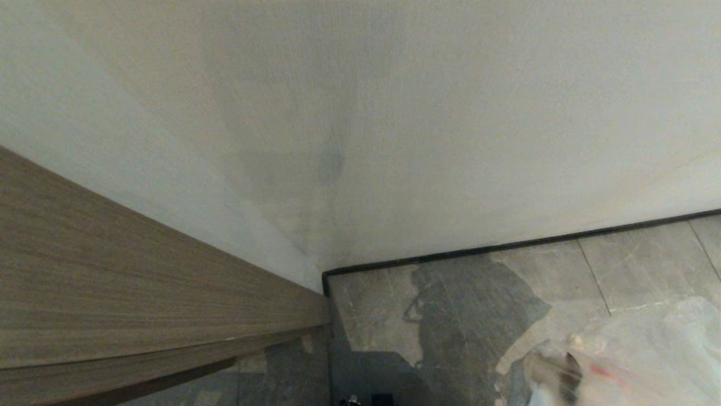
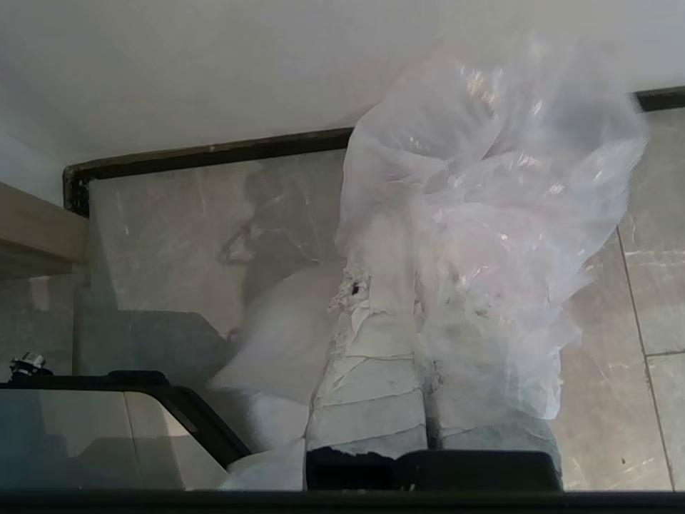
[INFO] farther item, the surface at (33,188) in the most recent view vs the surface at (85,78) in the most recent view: surface at (33,188) in the most recent view
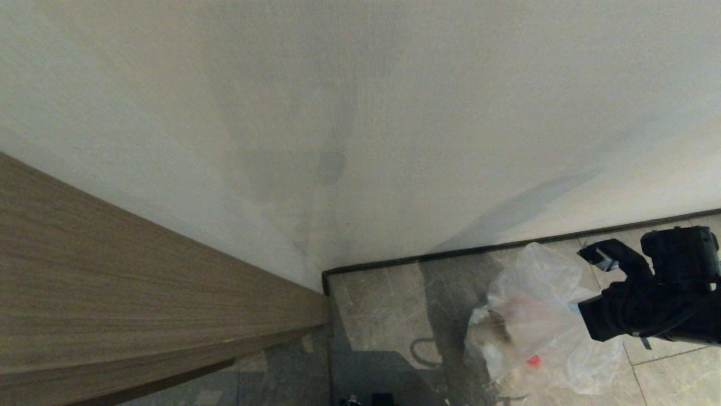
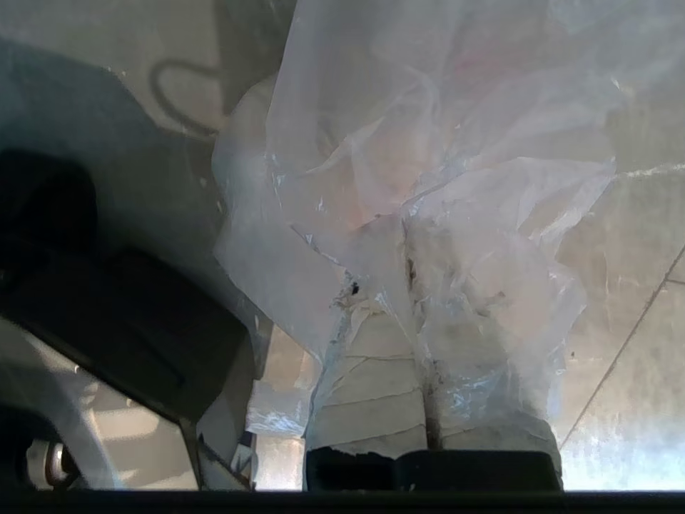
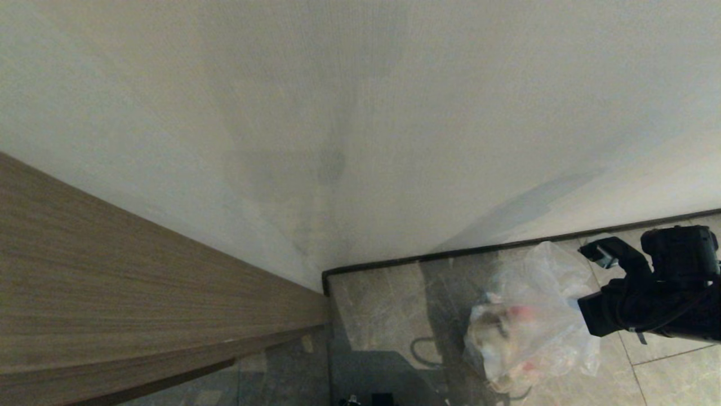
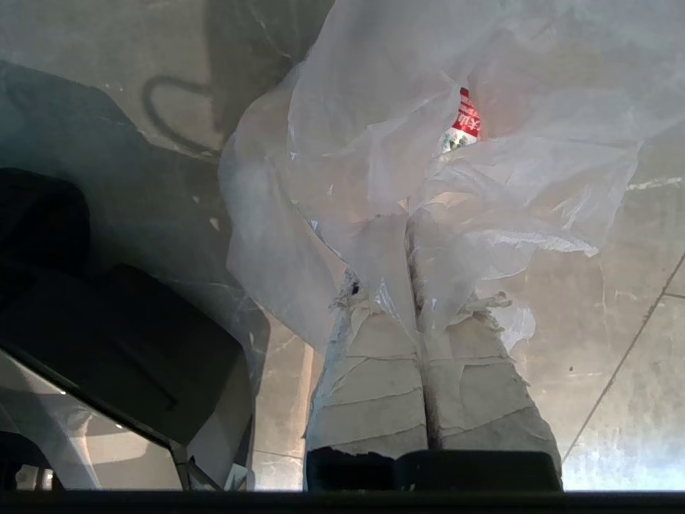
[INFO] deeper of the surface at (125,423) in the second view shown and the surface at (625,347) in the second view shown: surface at (625,347) in the second view shown
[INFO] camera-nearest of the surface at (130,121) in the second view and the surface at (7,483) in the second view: surface at (7,483) in the second view
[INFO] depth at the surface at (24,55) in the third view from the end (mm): 473
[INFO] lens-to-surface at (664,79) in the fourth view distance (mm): 404
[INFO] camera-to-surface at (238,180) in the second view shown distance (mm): 735
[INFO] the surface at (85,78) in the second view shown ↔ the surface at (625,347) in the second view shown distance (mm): 761
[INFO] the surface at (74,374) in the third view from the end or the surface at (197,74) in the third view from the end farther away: surface at (197,74) in the third view from the end
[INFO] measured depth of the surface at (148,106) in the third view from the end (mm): 483
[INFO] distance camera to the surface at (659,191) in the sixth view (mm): 449
